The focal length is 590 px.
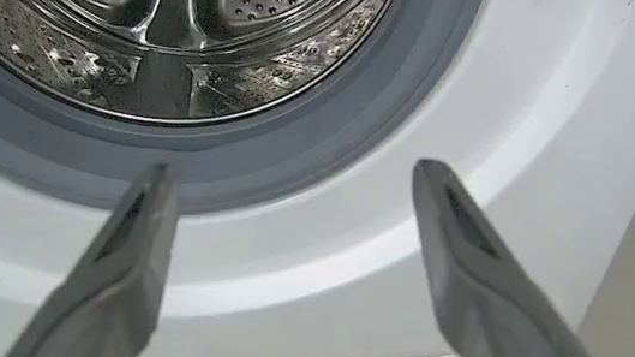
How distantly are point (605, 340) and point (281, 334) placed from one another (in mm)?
427

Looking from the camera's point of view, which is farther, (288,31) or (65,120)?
(288,31)

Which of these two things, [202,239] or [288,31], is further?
[288,31]

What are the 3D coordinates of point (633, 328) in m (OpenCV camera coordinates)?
(0.364, 0.175, 0.693)

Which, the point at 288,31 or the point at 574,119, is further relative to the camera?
the point at 288,31

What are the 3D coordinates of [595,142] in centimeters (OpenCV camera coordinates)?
(16.9, -2.2, 36.1)

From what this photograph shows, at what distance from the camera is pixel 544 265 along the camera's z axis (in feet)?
1.423

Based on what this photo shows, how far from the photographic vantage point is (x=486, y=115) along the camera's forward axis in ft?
1.190

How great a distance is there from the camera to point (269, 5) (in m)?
0.704

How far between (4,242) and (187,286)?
0.408ft

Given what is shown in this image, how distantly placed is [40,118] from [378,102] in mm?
224

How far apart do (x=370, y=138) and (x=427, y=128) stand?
0.037m

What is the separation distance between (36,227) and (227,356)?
0.173 m

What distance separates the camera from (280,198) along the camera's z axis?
0.389 m

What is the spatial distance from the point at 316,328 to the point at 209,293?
0.281ft

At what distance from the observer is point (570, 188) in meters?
0.385

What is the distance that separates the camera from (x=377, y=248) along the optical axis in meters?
0.416

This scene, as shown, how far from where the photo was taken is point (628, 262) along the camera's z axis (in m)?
0.760

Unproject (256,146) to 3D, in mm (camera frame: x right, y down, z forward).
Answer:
(-43, -22, 392)

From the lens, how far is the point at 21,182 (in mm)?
351

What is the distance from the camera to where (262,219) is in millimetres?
396
